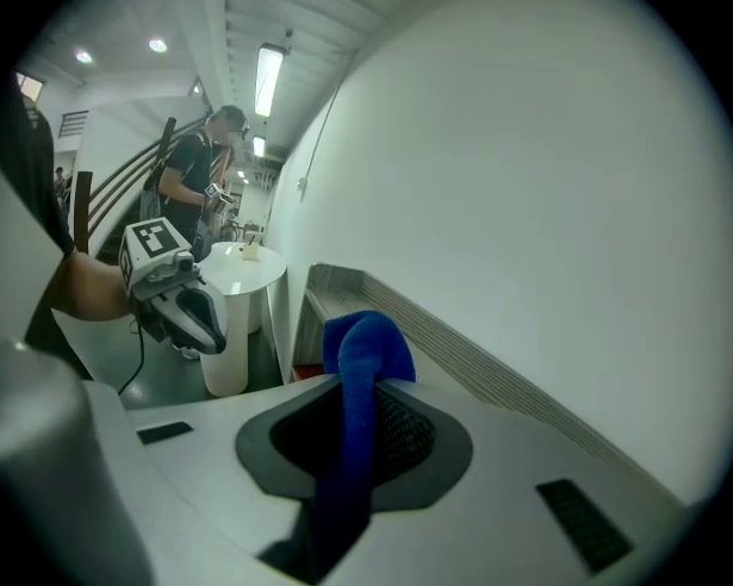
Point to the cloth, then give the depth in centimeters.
(360, 349), 10.6cm
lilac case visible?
no
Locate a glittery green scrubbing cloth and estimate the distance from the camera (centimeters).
This photo doesn't show any glittery green scrubbing cloth.
